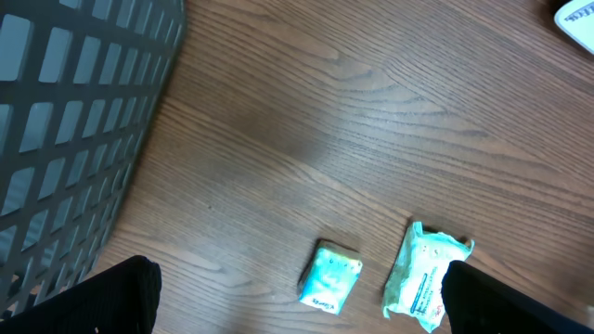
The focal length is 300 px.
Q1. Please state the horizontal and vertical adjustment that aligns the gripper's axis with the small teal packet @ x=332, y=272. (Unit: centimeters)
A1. Right by 3.9 centimeters; down by 18.1 centimeters.

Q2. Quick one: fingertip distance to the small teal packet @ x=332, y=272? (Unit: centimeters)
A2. 25.9 centimeters.

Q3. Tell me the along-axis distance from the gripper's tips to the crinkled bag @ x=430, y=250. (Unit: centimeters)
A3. 19.0 centimeters.

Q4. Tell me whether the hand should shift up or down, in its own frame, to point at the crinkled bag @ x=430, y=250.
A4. Down.

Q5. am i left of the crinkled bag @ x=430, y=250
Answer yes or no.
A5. Yes.

